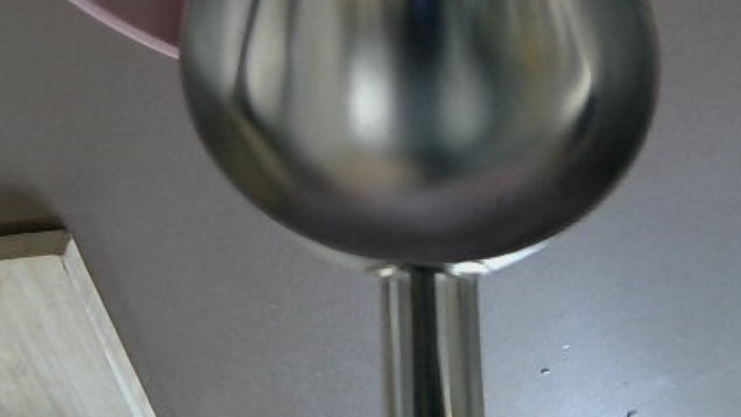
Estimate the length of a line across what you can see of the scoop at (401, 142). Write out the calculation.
Actual size: about 8.1 cm
Opposite edges: (202, 139), (636, 147)
Size in the image = sqrt((636 - 202)^2 + (147 - 139)^2) = 434 px
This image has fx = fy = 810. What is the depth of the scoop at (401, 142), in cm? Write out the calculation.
Distance = focal length * actual size / size in the image = 810 * 8.1 / 434 = 15.1 cm
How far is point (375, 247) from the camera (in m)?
0.134
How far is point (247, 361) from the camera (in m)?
0.424
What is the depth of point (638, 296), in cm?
41.8
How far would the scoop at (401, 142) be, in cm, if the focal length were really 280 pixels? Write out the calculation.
Distance = focal length * actual size / size in the image = 280 * 8.1 / 434 = 5.2 cm
